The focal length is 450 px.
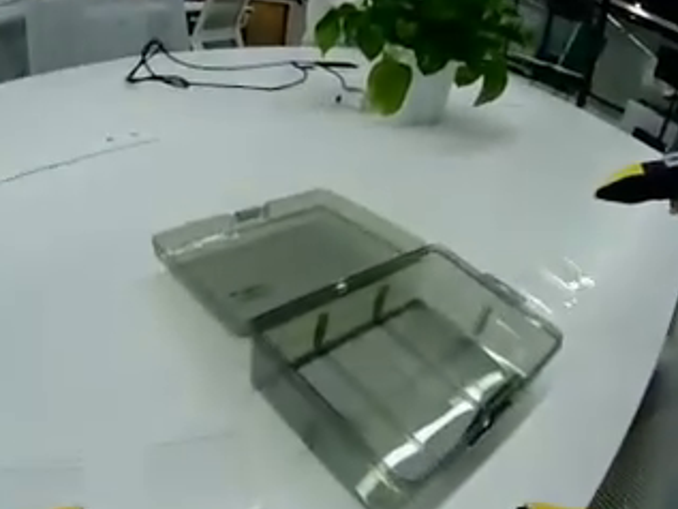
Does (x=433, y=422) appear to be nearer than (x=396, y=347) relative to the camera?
Yes

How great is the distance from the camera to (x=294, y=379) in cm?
19.8

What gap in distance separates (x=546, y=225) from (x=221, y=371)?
42.5 cm

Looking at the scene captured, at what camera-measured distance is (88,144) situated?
0.486 meters

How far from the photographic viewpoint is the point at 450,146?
0.670 m

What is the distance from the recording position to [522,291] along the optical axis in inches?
14.76

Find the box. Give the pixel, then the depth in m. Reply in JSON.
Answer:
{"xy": [409, 368], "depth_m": 0.274}

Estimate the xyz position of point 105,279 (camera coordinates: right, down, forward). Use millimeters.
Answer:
(-166, 14, 292)

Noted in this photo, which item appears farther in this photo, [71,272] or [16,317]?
[71,272]

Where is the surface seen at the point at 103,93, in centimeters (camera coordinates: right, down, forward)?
(-40.0, -29.8, 68.1)

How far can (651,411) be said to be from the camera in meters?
0.294

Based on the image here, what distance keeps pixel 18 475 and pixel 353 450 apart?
0.167 meters

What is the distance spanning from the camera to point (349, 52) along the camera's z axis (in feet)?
4.235

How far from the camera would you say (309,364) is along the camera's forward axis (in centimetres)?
26.0

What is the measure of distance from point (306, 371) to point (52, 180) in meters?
0.349

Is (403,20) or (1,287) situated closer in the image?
(1,287)

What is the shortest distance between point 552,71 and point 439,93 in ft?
4.943

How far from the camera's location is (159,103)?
642 mm
